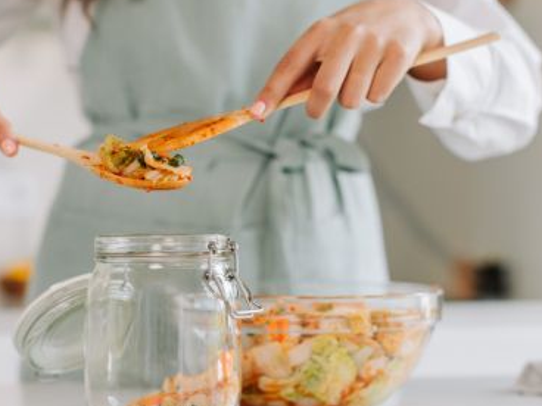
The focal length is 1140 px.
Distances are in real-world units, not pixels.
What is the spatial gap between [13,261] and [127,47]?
1525 millimetres

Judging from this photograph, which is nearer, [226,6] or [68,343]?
[68,343]

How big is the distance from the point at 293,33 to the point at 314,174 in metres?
0.17

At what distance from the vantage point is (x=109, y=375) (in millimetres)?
750

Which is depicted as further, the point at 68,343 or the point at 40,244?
the point at 40,244

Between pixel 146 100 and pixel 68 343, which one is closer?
pixel 68 343

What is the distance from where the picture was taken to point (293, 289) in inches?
40.7

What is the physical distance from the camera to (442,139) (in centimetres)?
129

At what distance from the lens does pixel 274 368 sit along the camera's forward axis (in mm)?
865

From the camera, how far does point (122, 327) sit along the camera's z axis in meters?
0.75

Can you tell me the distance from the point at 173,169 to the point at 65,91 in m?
1.92

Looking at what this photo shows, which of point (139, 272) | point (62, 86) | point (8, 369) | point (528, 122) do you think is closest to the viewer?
point (139, 272)

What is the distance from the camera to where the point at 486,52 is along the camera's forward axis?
1.12 m

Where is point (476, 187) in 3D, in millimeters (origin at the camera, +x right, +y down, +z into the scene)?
(495, -37, 2758)

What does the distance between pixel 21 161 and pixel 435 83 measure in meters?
1.77

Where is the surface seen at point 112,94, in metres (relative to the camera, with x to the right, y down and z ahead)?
(-0.18, -0.12, 1.30)

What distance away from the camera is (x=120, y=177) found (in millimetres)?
872

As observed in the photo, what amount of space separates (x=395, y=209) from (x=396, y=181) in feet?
0.27

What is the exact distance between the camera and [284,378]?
865 mm

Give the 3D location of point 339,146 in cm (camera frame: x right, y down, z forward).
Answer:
(8, -6, 129)

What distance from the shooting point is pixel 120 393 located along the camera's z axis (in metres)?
0.75

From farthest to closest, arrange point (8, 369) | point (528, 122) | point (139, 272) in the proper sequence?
1. point (8, 369)
2. point (528, 122)
3. point (139, 272)

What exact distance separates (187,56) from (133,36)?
0.07m
